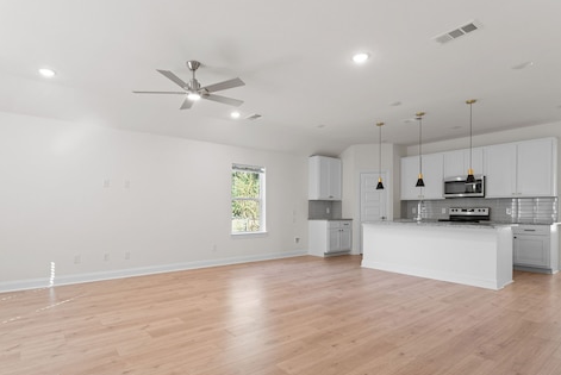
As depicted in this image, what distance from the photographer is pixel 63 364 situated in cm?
222

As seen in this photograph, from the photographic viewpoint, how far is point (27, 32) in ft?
9.59

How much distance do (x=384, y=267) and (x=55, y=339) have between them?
5.25m

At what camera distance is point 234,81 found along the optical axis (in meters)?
3.32

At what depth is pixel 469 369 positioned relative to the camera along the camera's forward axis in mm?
2284

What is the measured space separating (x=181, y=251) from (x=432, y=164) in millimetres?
6084

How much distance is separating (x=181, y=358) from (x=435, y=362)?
201 cm

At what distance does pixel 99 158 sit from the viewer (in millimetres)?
5243

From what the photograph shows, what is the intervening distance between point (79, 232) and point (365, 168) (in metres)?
6.52

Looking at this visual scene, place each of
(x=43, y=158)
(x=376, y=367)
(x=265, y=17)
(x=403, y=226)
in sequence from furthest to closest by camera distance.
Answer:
(x=403, y=226), (x=43, y=158), (x=265, y=17), (x=376, y=367)

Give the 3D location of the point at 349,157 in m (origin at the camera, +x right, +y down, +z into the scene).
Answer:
(1.81, -0.76, 8.41)

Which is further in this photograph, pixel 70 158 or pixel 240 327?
pixel 70 158

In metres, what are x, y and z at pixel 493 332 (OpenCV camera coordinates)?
(2.05, 1.41, 2.99)

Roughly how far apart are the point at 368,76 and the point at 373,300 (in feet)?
9.48

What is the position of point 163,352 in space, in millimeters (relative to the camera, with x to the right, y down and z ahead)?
(-990, 1402, 2460)

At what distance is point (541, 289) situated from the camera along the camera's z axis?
4.67 meters

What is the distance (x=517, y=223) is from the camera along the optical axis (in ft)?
20.9

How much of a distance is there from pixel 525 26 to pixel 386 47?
3.88 ft

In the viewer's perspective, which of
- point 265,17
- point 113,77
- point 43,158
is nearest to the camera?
point 265,17

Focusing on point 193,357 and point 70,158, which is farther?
point 70,158

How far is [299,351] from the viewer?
2.52 m

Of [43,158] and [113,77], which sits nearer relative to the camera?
[113,77]

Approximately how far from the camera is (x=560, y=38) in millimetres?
3268
